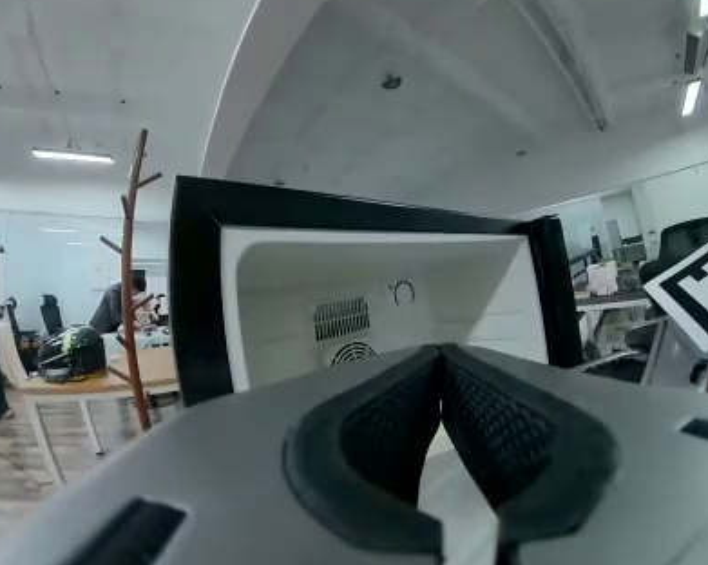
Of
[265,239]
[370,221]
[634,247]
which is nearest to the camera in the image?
[265,239]

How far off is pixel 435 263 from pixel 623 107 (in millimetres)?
5089

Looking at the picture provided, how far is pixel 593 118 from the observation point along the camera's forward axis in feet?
8.956

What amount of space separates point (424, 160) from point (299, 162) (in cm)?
204.8

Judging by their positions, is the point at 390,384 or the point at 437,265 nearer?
the point at 390,384

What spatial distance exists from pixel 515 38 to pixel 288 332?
10.258ft

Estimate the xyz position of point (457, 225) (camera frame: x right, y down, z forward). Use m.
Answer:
(0.090, -0.049, 0.226)

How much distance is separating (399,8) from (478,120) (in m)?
2.108

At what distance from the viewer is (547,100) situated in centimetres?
249.1

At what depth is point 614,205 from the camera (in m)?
3.332

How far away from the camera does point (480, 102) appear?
268.4 centimetres

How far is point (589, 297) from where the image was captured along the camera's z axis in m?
1.546

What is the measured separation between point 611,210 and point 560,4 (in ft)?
12.957

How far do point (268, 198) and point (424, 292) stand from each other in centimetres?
38.2

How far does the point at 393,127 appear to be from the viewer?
326.4cm

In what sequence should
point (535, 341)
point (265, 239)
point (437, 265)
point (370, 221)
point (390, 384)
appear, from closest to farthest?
1. point (390, 384)
2. point (265, 239)
3. point (370, 221)
4. point (535, 341)
5. point (437, 265)

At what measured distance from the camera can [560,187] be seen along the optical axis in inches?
145.68

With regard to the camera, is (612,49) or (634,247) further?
(634,247)

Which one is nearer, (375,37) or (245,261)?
(245,261)

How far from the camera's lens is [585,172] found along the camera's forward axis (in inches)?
132.01

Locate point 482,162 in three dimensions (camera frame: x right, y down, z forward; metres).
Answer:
(2.302, -2.176, 4.258)

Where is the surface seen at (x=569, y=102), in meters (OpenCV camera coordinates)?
(2.928, -2.450, 2.451)

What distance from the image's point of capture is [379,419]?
0.261 ft
